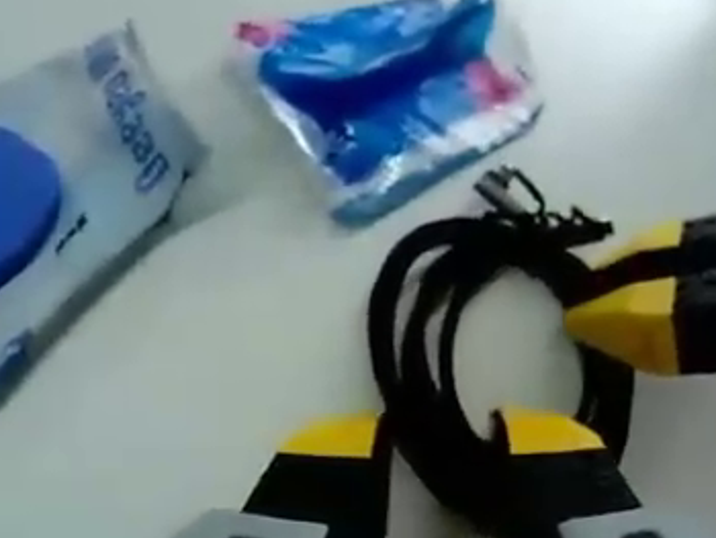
1. Depth-wise, which is further back, the spot at 385,91 or the spot at 297,129?
the spot at 385,91
2. how far away is the spot at 624,418 from the camera in this shot
13.8 cm
3. How far back from the lens is the spot at 375,318?
14.0 cm
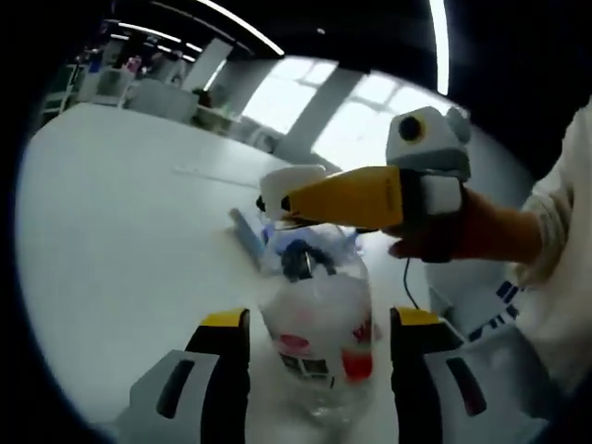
4. Depth-wise, which is further back, the spot at 224,98 or the spot at 378,184?
the spot at 224,98
5. how far away is the spot at 418,137 from the camera in this shot
13.5 cm
6. How far back from the lens is the spot at 277,163?
107.4 cm
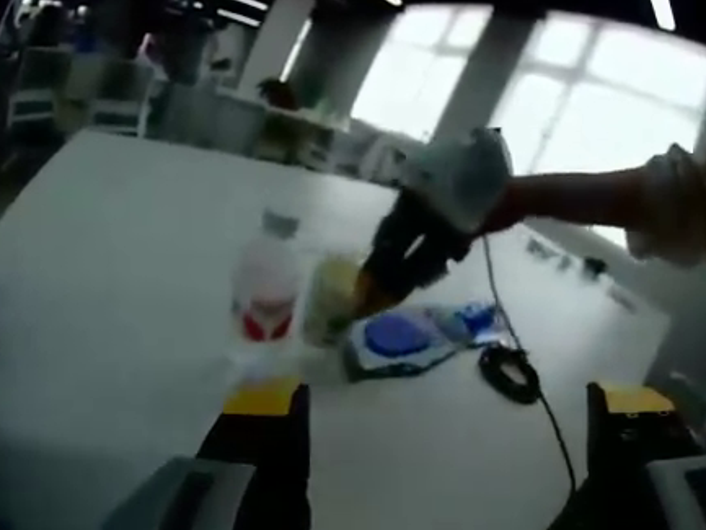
7. how far away is the spot at 560,70 from the camera in this shot
218.9 cm
8. How far back from the lens is the spot at 366,70?
432.1 cm
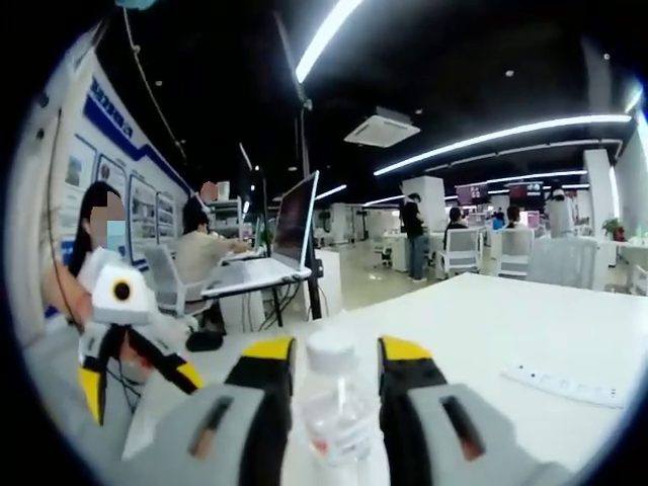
9. how far away is the spot at 181,378 from the camera in this shot
13.6 cm
10. How far back from the lens is the spot at 459,213?
243.7 cm
